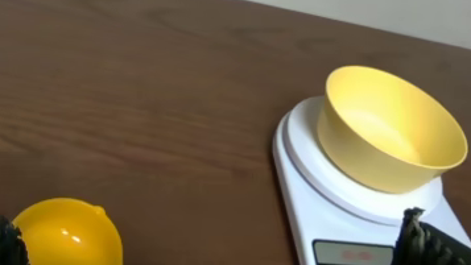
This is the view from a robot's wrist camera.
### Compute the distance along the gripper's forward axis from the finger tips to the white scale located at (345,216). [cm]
17.4 centimetres.

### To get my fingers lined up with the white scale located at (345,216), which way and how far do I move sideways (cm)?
Right: 9.9 centimetres.

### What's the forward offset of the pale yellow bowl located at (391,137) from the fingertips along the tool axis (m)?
0.252 metres.

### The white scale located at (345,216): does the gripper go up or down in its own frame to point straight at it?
Down.

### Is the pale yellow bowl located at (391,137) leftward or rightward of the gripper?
Right.

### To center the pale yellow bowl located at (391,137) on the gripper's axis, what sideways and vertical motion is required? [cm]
Right: 15.9 centimetres, down: 12.9 centimetres.

